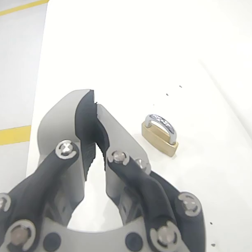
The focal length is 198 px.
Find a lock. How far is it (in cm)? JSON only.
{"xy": [160, 136], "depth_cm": 21.6}
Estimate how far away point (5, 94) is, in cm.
132.4
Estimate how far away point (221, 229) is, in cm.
18.4
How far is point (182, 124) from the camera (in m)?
0.246
